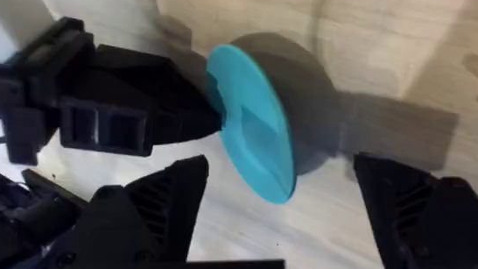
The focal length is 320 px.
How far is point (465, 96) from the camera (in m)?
0.177
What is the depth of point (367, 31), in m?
0.185
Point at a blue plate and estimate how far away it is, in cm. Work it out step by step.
Pixel: (242, 95)
Edge pixels: (226, 45), (278, 202)
Apparent size = √((278 − 226)² + (202 − 45)²) = 165 px
Actual size ≈ 11.1 cm
Distance from the camera = focal length × actual size ÷ apparent size = 320 × 11.1 ÷ 165 = 21.5 cm
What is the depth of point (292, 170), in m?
0.183
